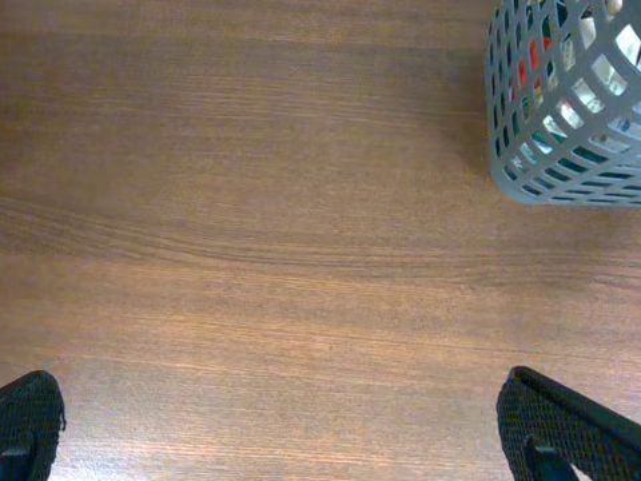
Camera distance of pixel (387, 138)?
About 478 mm
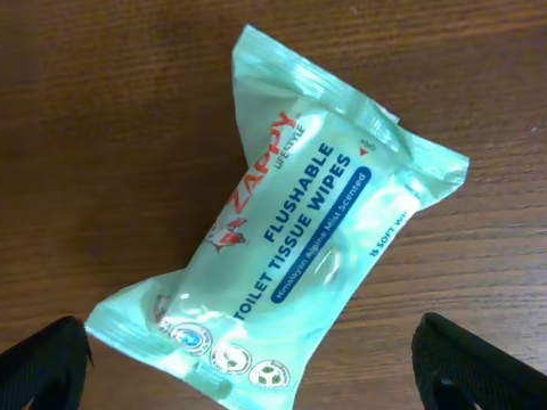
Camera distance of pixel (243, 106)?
About 112 mm
